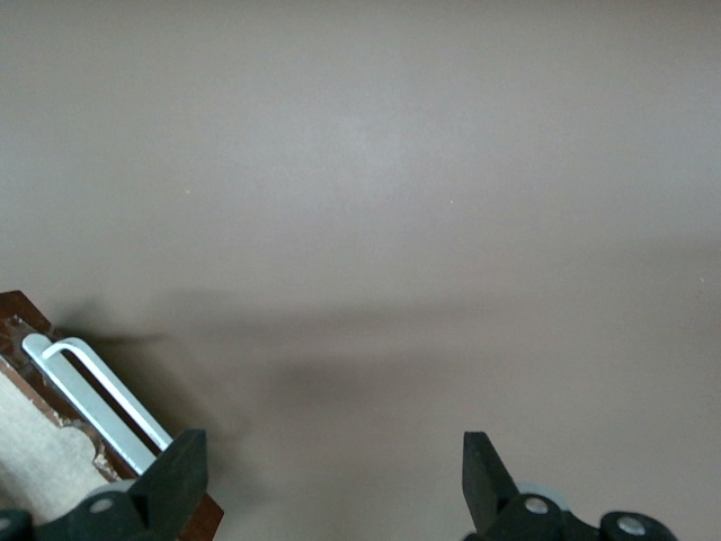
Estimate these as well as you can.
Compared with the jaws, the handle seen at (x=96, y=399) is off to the left.
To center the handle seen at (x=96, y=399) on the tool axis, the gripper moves 237 mm to the left and 102 mm down.
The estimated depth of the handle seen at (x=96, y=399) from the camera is 406 mm.
